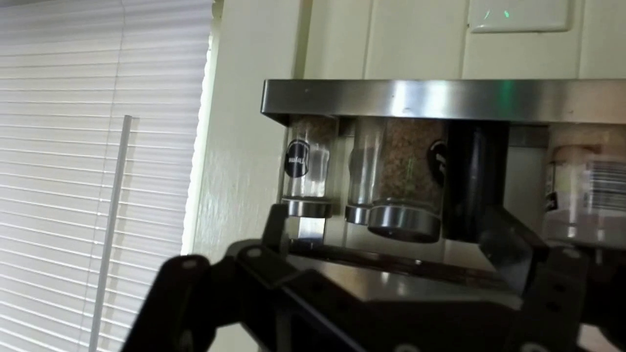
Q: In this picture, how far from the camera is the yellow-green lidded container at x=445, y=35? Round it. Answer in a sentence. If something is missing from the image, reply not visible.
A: not visible
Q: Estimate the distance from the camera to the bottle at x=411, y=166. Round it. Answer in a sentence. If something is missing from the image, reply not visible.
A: The bottle at x=411, y=166 sits about 23 cm away.
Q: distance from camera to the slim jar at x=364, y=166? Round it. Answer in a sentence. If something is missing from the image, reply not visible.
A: I'd say 28 cm.
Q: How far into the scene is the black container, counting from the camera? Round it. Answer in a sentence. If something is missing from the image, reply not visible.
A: The camera is 24 cm from the black container.
